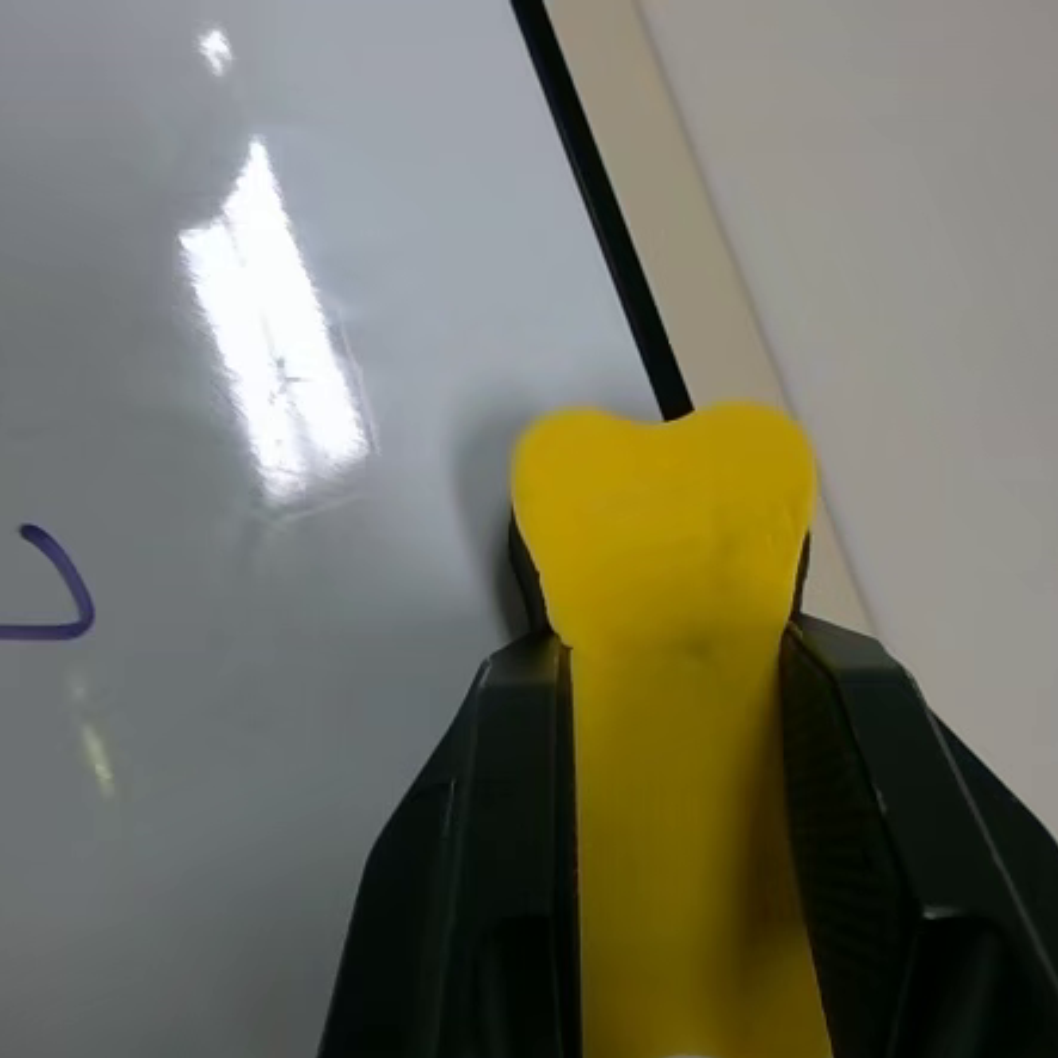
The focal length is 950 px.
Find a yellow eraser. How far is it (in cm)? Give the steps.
Location: (669, 600)
Endpoints: (663, 423), (679, 1055)
Size in pixels = sqrt((679 - 663)^2 + (1055 - 423)^2) = 632 px
True size ≈ 6.3 cm
Depth = focal length * true size / size in pixels = 950 * 6.3 / 632 = 9.5 cm
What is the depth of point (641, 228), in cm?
11.6
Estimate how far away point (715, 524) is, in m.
0.097
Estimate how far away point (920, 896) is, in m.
0.061
